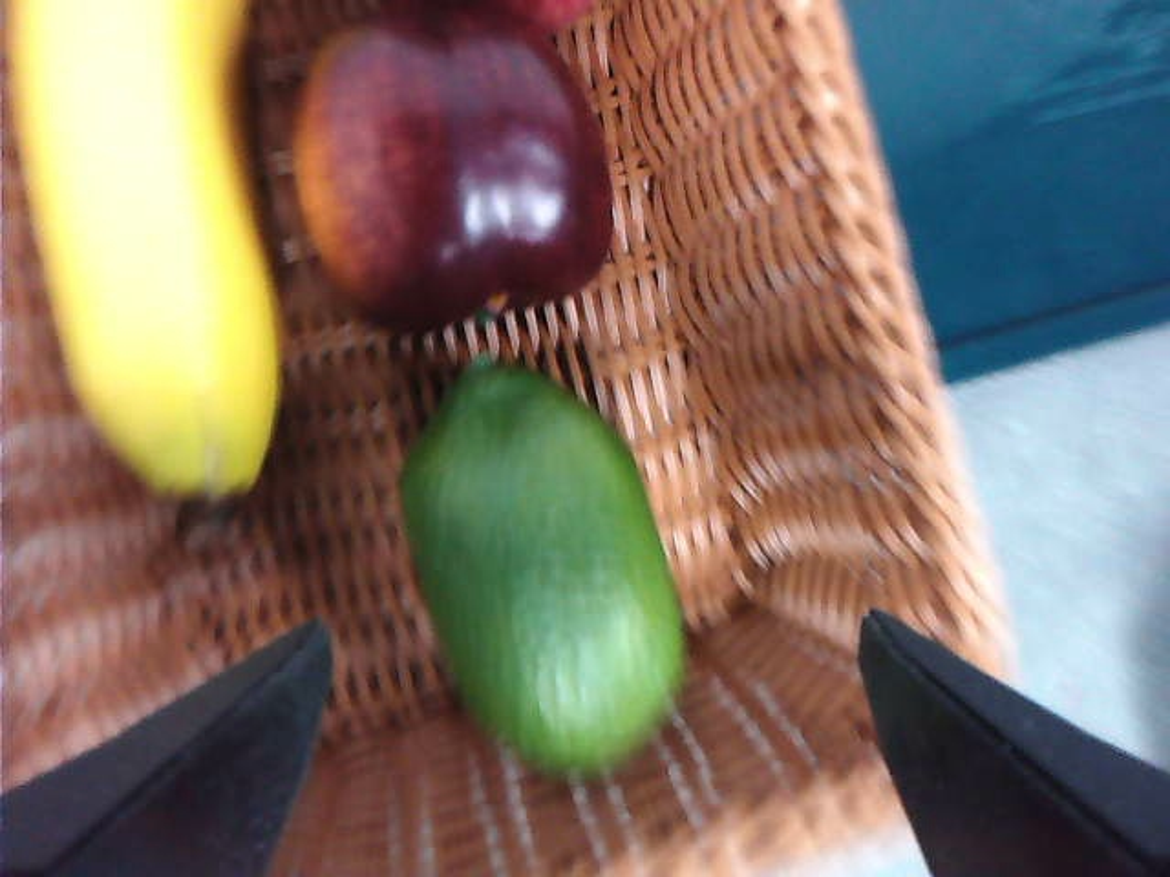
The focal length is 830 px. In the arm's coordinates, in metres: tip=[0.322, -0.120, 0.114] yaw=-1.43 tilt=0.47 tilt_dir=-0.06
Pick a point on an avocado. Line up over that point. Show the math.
Avocado: at (543, 565)
Going straight down, the gripper lands at: (587, 615)
Gap right in the picture ≈ -0.008 m
Gap up in the picture ≈ 0.009 m
Picture right, in the arm's axes = (cos(yaw), sin(yaw)) = (cos(-1.43), sin(-1.43)) = (0.140, -0.990)
Picture up, in the arm's axes = (-sin(yaw), cos(yaw)) = (0.990, 0.140)
Move = gap right × picture right + gap up × picture up = -0.008 × (0.140, -0.990) + 0.009 × (0.990, 0.140) = (0.008, 0.009) m
New position = tip + move = (0.322, -0.120) + (0.008, 0.009) = (0.330, -0.111) m
Length of the move = √(0.008² + 0.009²) = 0.012 m
Already lined up (within 0.02 m)? 0.012 < 0.02, so yes
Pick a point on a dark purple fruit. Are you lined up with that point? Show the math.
Dark purple fruit: at (457, 174)
Going straight down, the gripper lands at: (587, 615)
Gap right in the picture ≈ -0.024 m
Gap up in the picture ≈ 0.082 m
Picture right, in the arm's axes = (cos(yaw), sin(yaw)) = (cos(-1.43), sin(-1.43)) = (0.140, -0.990)
Picture up, in the arm's axes = (-sin(yaw), cos(yaw)) = (0.990, 0.140)
Move = gap right × picture right + gap up × picture up = -0.024 × (0.140, -0.990) + 0.082 × (0.990, 0.140) = (0.078, 0.035) m
New position = tip + move = (0.322, -0.120) + (0.078, 0.035) = (0.400, -0.085) m
Length of the move = √(0.078² + 0.035²) = 0.085 m
Lined up (within 0.02 m)? 0.085 ≥ 0.02, so no
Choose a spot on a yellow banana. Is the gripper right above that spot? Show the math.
Yellow banana: at (138, 238)
Going straight down, the gripper lands at: (587, 615)
Gap right in the picture ≈ -0.087 m
Gap up in the picture ≈ 0.073 m
Picture right, in the arm's axes = (cos(yaw), sin(yaw)) = (cos(-1.43), sin(-1.43)) = (0.140, -0.990)
Picture up, in the arm's axes = (-sin(yaw), cos(yaw)) = (0.990, 0.140)
Move = gap right × picture right + gap up × picture up = -0.087 × (0.140, -0.990) + 0.073 × (0.990, 0.140) = (0.060, 0.096) m
New position = tip + move = (0.322, -0.120) + (0.060, 0.096) = (0.382, -0.024) m
Length of the move = √(0.060² + 0.096²) = 0.113 m
Lined up (within 0.02 m)? 0.113 ≥ 0.02, so no
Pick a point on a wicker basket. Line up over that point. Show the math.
Wicker basket: at (768, 329)
Going straight down, the gripper lands at: (587, 615)
Gap right in the picture ≈ 0.044 m
Gap up in the picture ≈ 0.061 m
Picture right, in the arm's axes = (cos(yaw), sin(yaw)) = (cos(-1.43), sin(-1.43)) = (0.140, -0.990)
Picture up, in the arm's axes = (-sin(yaw), cos(yaw)) = (0.990, 0.140)
Move = gap right × picture right + gap up × picture up = 0.044 × (0.140, -0.990) + 0.061 × (0.990, 0.140) = (0.067, -0.035) m
New position = tip + move = (0.322, -0.120) + (0.067, -0.035) = (0.389, -0.155) m
Length of the move = √(0.067² + (-0.035)²) = 0.076 m
Already lined up (within 0.02 m)? 0.076 ≥ 0.02, so no
